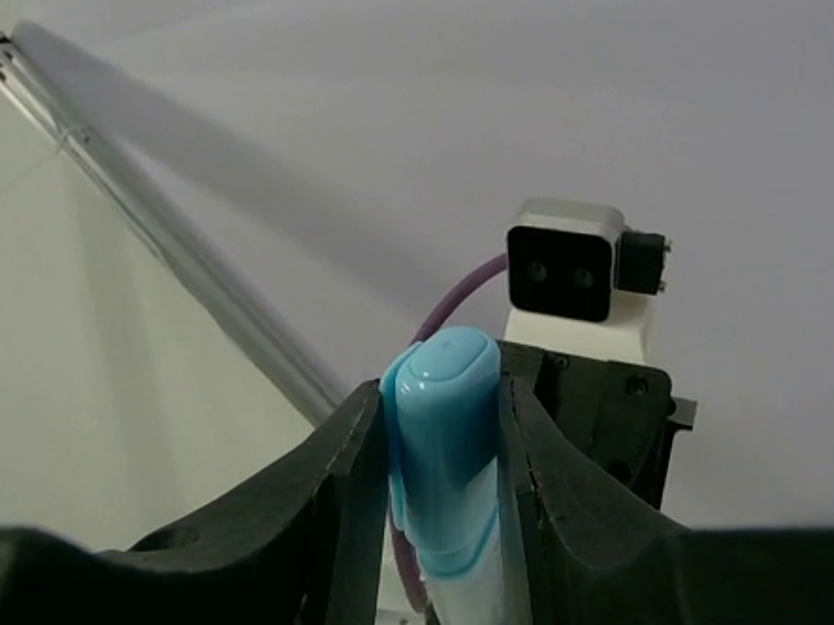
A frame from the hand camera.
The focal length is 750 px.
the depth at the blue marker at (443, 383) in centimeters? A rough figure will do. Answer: It's 13cm away.
